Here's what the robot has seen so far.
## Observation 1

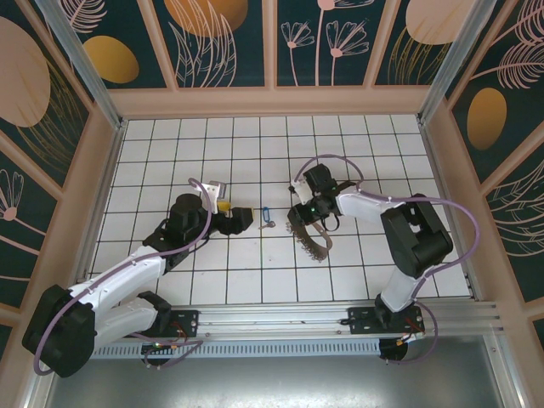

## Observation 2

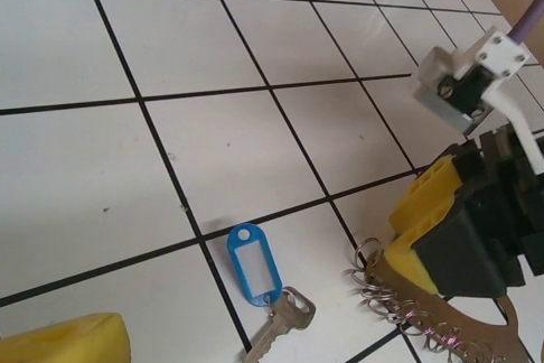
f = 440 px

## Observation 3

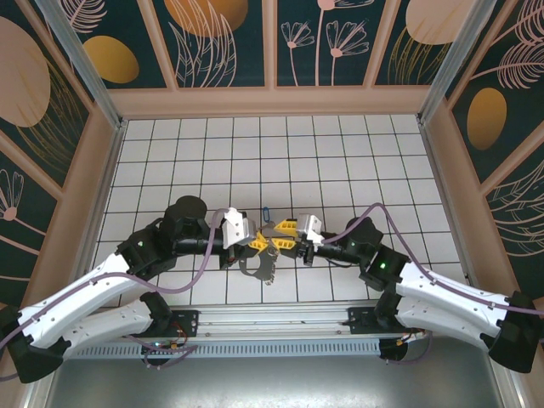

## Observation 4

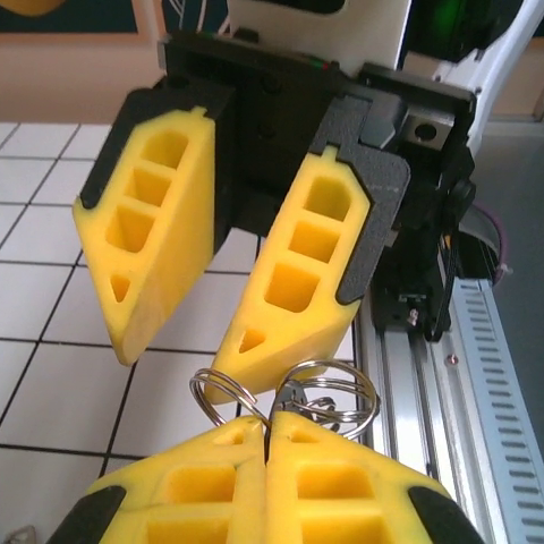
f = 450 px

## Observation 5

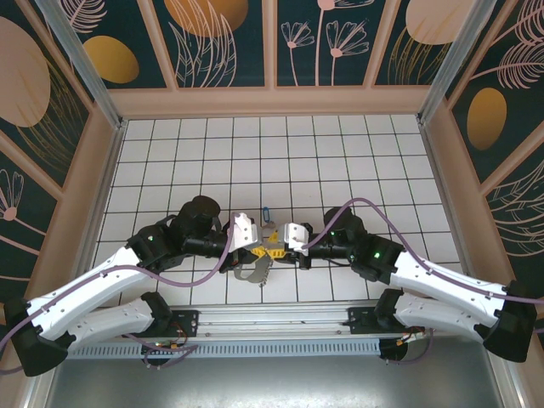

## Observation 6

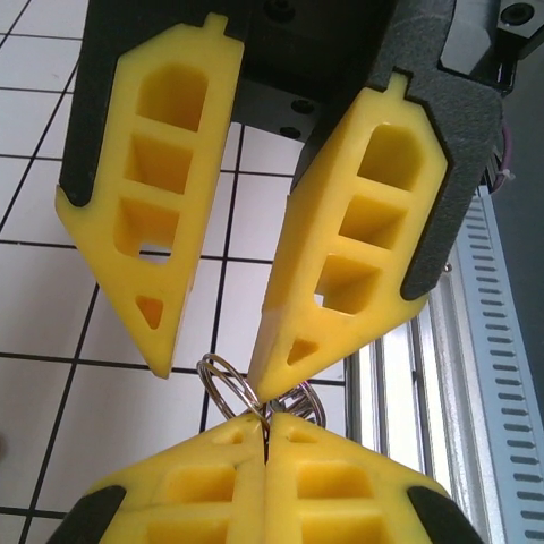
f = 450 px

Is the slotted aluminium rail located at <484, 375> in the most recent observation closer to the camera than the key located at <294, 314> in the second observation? No
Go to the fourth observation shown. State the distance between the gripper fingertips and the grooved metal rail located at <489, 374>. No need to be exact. 36 centimeters
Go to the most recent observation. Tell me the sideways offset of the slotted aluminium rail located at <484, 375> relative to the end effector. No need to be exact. 17 centimeters to the right
